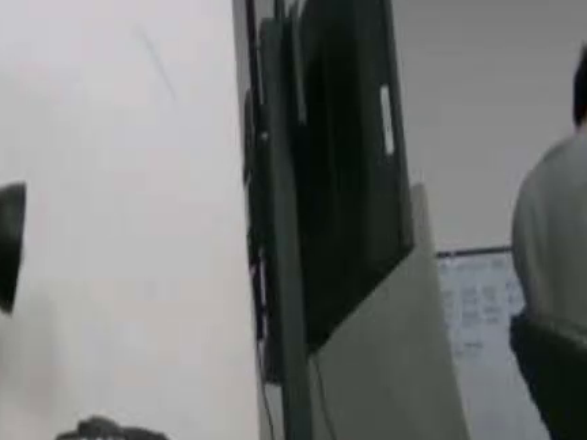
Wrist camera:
Q1. Which is the more distant of the point at (x=0, y=118) and the point at (x=469, y=245)?
A: the point at (x=469, y=245) B: the point at (x=0, y=118)
A1. A

Q2. Tell me which of the point at (x=212, y=402) and the point at (x=496, y=87) sits nearer to the lens.
A: the point at (x=212, y=402) B: the point at (x=496, y=87)
A2. A

Q3. What is the depth value of the point at (x=68, y=246)?
A: 193cm B: 413cm C: 91cm D: 43cm
A3. C

Q4. How far is the point at (x=343, y=296) from where the picture was taken?
A: 69cm B: 112cm
A4. B

